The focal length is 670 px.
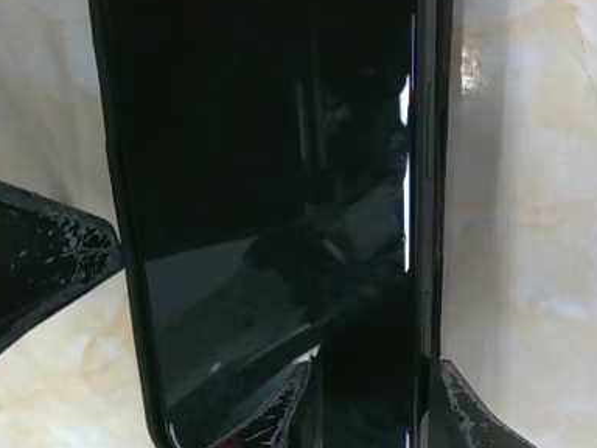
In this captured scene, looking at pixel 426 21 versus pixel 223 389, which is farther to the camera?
pixel 223 389

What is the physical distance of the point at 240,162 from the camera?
0.151 meters

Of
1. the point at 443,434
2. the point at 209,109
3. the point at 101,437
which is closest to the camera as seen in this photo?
the point at 443,434

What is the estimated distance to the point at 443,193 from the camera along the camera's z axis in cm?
14.5

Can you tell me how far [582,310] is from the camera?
0.142 meters

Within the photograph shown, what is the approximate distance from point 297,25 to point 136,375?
0.348 feet

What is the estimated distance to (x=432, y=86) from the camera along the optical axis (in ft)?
0.441

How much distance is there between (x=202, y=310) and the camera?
16.5 cm

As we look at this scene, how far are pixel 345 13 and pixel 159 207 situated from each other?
0.062 m

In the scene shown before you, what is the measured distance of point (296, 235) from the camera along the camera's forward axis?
150mm

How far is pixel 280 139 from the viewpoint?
5.74 inches

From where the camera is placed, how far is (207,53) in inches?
5.78

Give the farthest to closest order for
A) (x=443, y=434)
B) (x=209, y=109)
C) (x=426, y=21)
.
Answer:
(x=209, y=109) > (x=426, y=21) > (x=443, y=434)

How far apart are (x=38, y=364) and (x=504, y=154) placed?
14.3 cm

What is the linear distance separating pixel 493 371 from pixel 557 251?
0.033 m

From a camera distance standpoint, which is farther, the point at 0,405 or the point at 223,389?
the point at 0,405

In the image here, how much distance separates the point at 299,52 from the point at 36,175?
0.082 meters

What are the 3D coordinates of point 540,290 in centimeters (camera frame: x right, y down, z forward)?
(5.4, 1.5, 14.4)

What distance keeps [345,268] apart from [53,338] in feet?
0.310

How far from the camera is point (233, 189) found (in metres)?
0.153

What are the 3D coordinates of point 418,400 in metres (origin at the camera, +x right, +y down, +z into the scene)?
(0.028, 0.041, 0.151)

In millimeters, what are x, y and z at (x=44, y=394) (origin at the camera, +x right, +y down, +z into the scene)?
(-73, 50, 204)

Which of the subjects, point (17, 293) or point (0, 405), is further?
point (0, 405)
